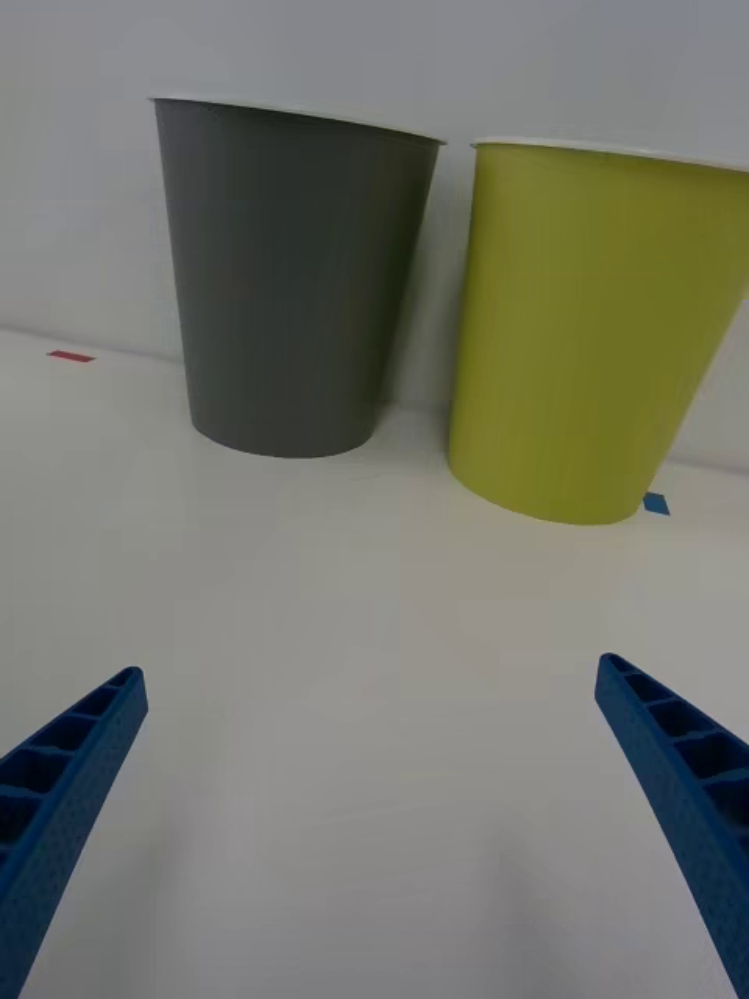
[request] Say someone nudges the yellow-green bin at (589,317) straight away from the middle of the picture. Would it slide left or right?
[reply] right
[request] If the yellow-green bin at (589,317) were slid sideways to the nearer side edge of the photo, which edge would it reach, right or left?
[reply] right
